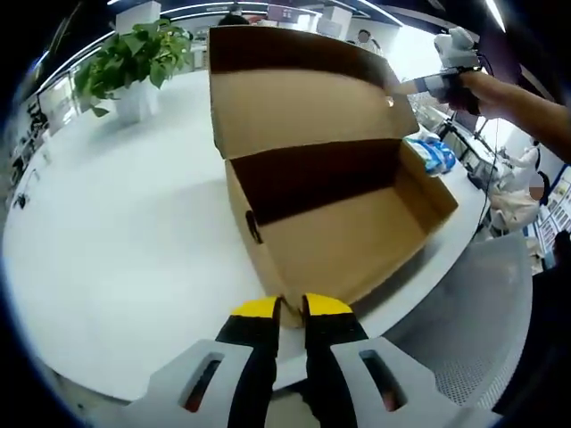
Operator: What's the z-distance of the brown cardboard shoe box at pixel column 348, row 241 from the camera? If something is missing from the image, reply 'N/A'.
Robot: 24.0 cm
